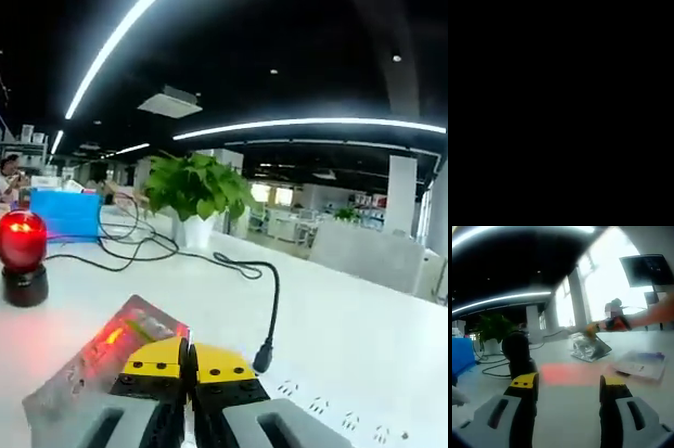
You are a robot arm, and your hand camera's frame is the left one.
From the camera's viewpoint, is the scanner @ 21,244 closer in than the potted plant @ 196,191? Yes or no? Yes.
Judging from the image, how far is the potted plant @ 196,191 from the blue box @ 69,214? ~37.0cm.
Which one is deeper in the image, the surface at 243,87 or the blue box @ 69,214? The surface at 243,87.
Give me the depth of the surface at 315,61. ~204.8cm.
distance from the surface at 274,256 to the scanner @ 21,244? ~76.4cm.
Between the surface at 315,61 and the surface at 250,394, what's the distance? ~300.3cm.
Can you tell me whether the surface at 250,394 or the surface at 215,104 is closer to the camera? The surface at 250,394.
distance camera the surface at 324,171 ~499.7cm.
